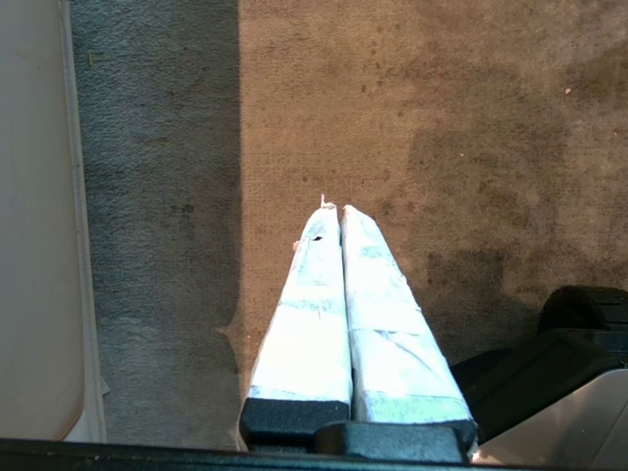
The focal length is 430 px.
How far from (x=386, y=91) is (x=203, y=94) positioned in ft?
0.755

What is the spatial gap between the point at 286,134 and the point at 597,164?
397 millimetres

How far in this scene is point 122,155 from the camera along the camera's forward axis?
1.794 ft

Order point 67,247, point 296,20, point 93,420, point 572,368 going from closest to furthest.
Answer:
point 572,368 < point 67,247 < point 93,420 < point 296,20

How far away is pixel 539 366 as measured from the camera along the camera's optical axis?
37.7 cm

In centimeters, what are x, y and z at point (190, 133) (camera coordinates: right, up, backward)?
(-15.9, 13.2, -54.3)

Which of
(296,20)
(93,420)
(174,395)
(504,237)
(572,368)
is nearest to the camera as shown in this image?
(572,368)

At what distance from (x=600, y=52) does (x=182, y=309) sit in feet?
2.045

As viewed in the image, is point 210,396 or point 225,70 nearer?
point 225,70

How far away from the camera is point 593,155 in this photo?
1.792ft

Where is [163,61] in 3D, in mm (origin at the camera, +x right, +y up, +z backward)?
(-190, 218, -527)

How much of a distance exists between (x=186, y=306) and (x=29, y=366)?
0.283 metres

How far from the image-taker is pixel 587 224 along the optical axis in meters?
0.562

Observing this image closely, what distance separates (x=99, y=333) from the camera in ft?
1.938

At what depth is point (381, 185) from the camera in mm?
555

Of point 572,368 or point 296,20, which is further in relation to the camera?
point 296,20

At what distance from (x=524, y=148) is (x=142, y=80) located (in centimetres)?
49.0

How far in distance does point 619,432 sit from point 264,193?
430 mm

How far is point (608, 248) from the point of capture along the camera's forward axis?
0.567 meters

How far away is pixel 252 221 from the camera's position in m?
0.564

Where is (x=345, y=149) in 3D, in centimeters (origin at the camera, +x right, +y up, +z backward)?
(3.9, 11.0, -54.7)

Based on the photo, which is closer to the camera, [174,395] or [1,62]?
[1,62]

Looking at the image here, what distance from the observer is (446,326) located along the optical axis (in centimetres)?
58.8
